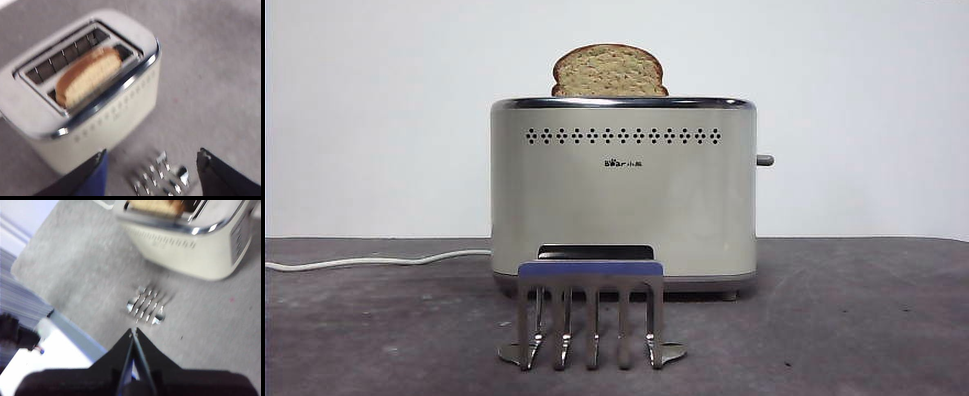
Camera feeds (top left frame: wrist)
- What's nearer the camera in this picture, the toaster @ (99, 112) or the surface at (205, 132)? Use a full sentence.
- Weighing the toaster @ (99, 112) against the surface at (205, 132) for camera distance, the nearer is the toaster @ (99, 112).
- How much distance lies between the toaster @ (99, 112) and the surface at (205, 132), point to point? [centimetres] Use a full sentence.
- Measured in 3D, the distance from the toaster @ (99, 112) to the surface at (205, 132) is 26.5 centimetres.
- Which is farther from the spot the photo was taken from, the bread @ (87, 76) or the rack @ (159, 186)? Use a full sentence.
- Looking at the bread @ (87, 76) and the rack @ (159, 186), the one further back is the rack.
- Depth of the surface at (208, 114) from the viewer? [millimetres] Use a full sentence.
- From where the picture was taken, the surface at (208, 114) is about 581 millimetres away.
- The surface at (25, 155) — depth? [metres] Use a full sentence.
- Along the camera's viewing axis, the surface at (25, 155) is 0.548 metres out.
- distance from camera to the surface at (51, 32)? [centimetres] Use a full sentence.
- The camera sees the surface at (51, 32) at a depth of 72.5 centimetres.
